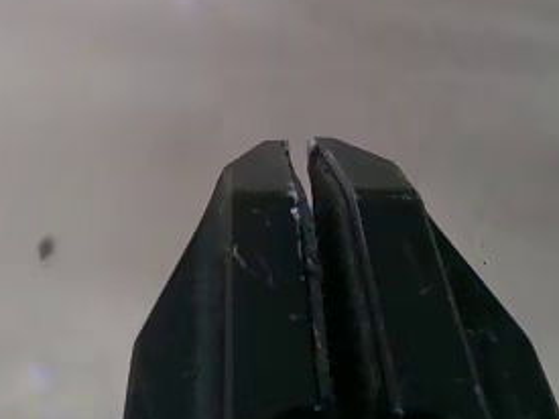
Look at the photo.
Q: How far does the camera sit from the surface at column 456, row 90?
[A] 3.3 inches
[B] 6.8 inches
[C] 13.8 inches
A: B
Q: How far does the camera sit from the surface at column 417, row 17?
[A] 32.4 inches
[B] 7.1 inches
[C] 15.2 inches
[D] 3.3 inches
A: B
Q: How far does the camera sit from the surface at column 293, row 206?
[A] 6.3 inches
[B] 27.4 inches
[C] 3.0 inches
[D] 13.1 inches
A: C
